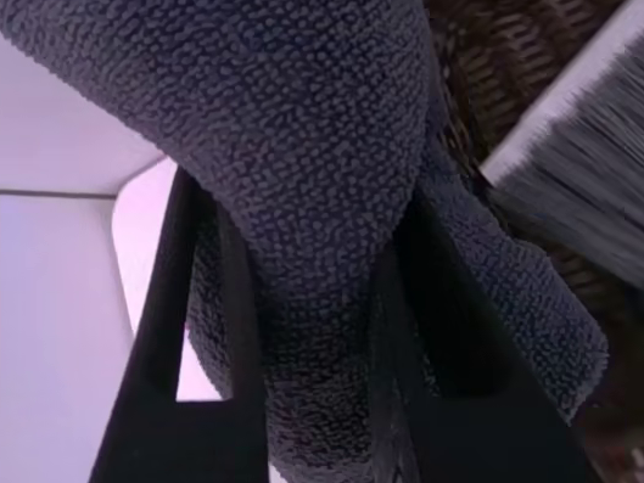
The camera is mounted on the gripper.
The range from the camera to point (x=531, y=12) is 32 centimetres.
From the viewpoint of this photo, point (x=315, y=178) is 11 centimetres away.
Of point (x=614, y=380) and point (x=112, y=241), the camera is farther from point (x=112, y=241).
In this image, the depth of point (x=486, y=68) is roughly 33 centimetres.
